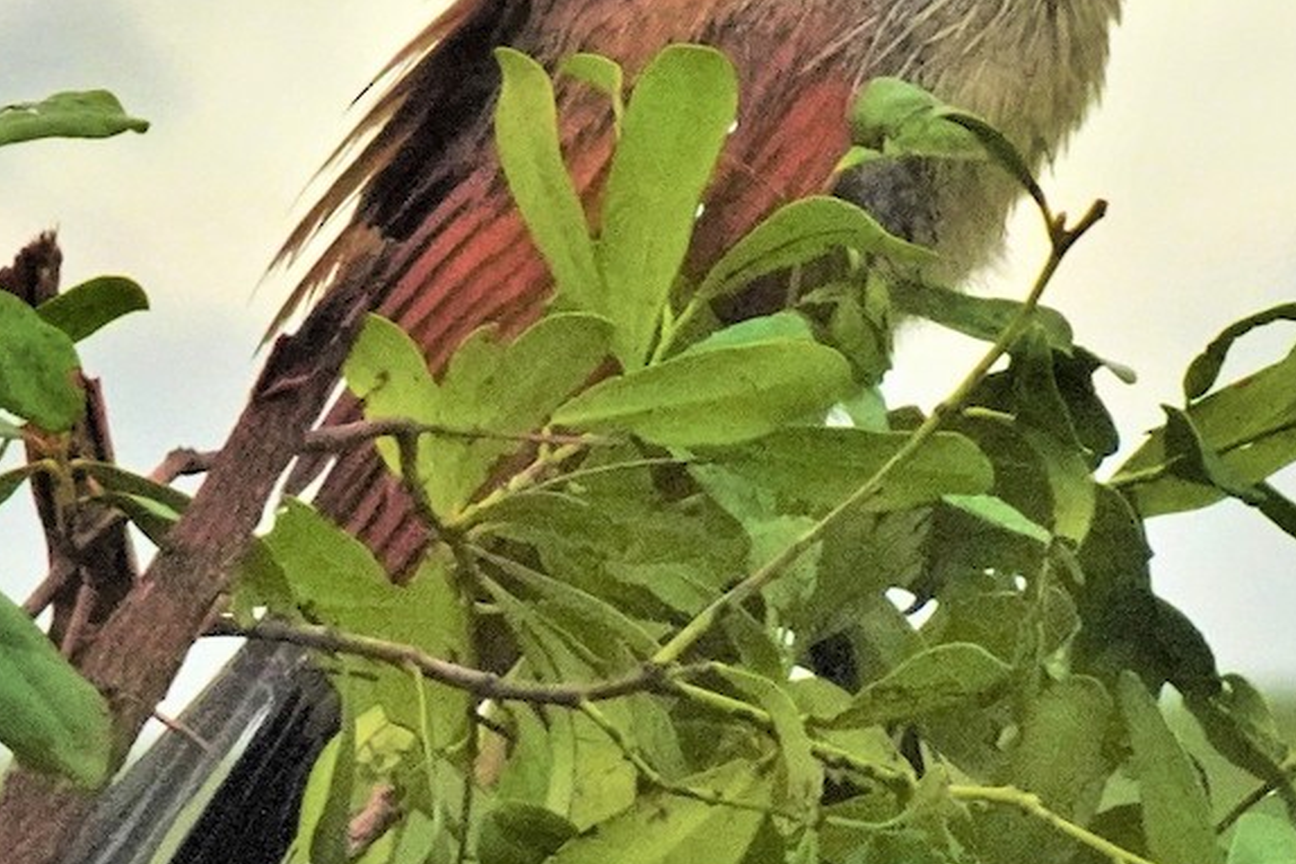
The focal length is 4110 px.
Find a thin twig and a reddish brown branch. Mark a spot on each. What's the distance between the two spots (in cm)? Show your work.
Thin twig: at (443, 664), depth ≈ 79.5 cm
Reddish brown branch: at (53, 813), depth ≈ 81.6 cm
Offset across the image ≈ 8.5 cm
Depth offset = 81.6 − 79.5 = 2.1 cm
Straight-line distance = √(offset across the image² + depth offset²) = √(8.5² + 2.1²) = 8.8 cm
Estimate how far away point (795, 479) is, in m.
0.81
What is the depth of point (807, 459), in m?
0.81
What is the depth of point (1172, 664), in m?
0.87
